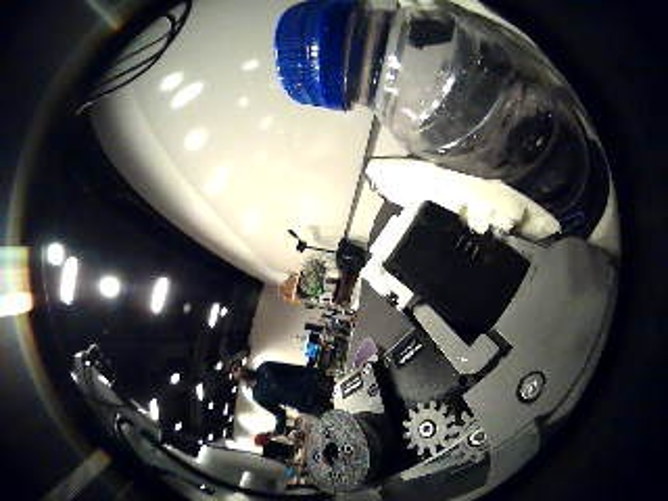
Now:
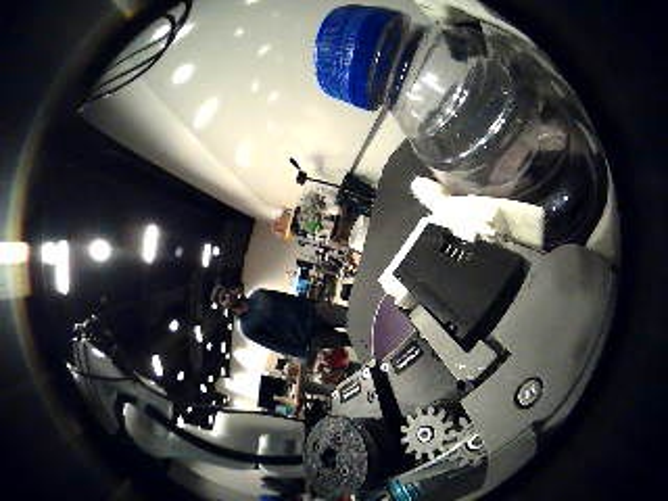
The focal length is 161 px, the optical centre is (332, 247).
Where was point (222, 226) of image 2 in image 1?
[230, 289]
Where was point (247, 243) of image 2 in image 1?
[255, 307]
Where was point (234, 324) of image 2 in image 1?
[239, 388]
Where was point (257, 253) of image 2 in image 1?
[265, 317]
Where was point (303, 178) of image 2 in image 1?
[303, 246]
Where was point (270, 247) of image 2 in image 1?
[278, 313]
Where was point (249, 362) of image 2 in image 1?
[254, 427]
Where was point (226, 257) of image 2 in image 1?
[233, 319]
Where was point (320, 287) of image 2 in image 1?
[331, 351]
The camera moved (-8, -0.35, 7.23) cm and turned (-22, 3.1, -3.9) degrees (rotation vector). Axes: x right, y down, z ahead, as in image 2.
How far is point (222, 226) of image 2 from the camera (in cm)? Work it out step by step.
Same point in image 1: (230, 289)
Lens distortion: too large to triangulate
Estimated depth ≈ 479.9 cm
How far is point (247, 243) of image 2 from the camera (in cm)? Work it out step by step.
Same point in image 1: (255, 307)
Lens distortion: too large to triangulate
Estimated depth ≈ 635.5 cm
